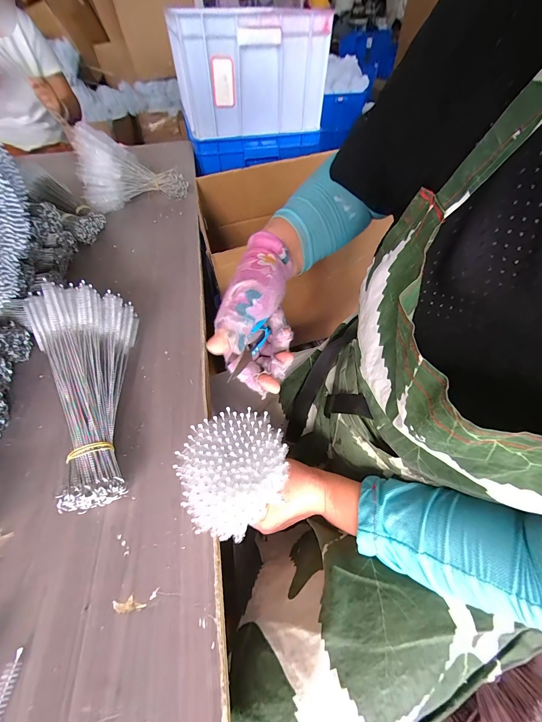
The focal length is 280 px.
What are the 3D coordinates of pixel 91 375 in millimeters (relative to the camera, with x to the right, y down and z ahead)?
(-192, 15, 300)

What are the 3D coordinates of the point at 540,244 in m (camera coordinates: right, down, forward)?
(0.143, -0.061, 0.148)

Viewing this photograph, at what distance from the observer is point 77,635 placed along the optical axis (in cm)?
20.6

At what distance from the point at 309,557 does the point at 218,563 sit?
0.11 metres

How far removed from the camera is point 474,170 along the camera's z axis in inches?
6.23

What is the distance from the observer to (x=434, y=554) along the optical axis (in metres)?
0.24

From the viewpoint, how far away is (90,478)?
0.24m

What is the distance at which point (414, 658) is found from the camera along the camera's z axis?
21.8 cm

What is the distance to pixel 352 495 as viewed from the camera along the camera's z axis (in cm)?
28.7

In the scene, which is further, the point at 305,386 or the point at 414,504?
the point at 305,386

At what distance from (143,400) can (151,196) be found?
0.55m

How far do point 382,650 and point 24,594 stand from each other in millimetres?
283

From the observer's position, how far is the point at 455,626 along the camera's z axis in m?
0.23

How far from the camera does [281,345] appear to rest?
283 mm

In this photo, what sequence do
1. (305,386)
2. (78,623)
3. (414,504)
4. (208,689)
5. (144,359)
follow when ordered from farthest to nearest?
(305,386) > (144,359) > (414,504) > (78,623) > (208,689)

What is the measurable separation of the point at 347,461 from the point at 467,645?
17.1cm

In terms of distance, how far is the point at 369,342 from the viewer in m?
0.24

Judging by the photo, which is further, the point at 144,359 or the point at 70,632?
the point at 144,359

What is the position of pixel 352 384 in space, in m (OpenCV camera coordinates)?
(0.098, 0.028, 0.338)

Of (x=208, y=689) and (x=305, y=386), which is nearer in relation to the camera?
(x=208, y=689)

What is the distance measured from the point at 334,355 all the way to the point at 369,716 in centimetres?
33.6

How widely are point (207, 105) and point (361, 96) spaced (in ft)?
6.17

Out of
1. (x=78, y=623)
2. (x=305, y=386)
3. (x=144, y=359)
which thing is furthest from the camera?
(x=305, y=386)
